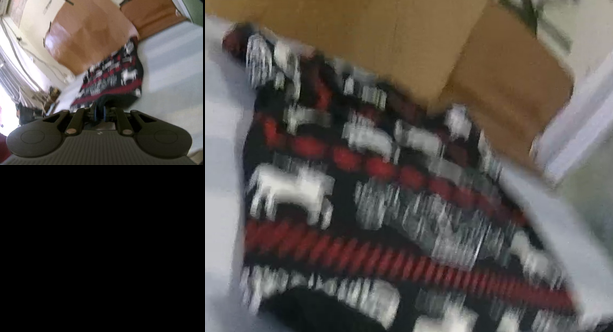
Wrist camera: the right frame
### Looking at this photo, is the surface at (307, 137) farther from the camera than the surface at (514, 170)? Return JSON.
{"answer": false}

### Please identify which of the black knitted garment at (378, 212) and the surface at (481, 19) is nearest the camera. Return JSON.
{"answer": "black knitted garment at (378, 212)"}

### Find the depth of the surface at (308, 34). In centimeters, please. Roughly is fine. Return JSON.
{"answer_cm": 60}

